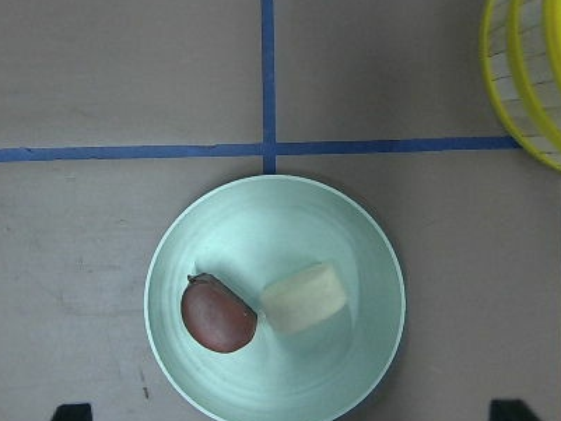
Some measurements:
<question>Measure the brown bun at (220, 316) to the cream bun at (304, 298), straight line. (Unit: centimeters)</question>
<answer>6.4 centimeters</answer>
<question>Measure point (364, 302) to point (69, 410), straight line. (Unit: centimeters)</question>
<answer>40.1 centimeters</answer>
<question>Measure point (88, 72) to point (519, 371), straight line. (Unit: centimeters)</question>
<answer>42.2 centimeters</answer>
